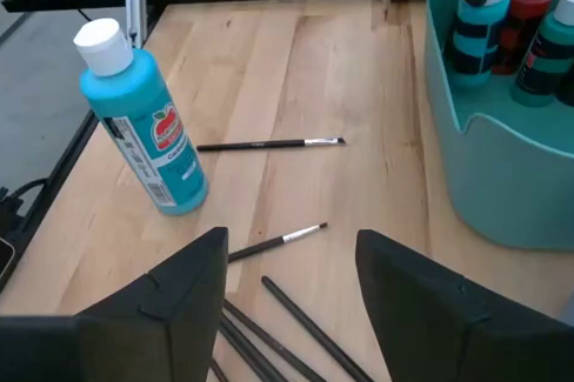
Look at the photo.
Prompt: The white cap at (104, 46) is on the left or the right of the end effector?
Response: Left

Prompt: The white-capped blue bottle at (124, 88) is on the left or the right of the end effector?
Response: Left

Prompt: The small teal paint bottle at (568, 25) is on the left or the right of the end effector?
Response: Right

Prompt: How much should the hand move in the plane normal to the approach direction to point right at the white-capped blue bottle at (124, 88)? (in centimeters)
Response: Left 9.4 centimeters / up 2.7 centimeters

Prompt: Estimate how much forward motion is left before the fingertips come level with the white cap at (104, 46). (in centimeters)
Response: 12.8 centimeters

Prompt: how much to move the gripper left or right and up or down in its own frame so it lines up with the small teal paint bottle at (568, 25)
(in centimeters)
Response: Right 21.9 centimeters / up 6.4 centimeters

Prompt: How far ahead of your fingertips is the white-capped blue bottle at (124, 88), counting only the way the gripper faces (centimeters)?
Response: 13.3 centimeters

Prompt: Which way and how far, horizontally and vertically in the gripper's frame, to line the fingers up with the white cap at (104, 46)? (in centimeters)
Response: Left 10.0 centimeters / up 5.1 centimeters

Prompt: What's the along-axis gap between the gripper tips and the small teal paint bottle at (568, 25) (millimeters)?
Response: 213 millimeters

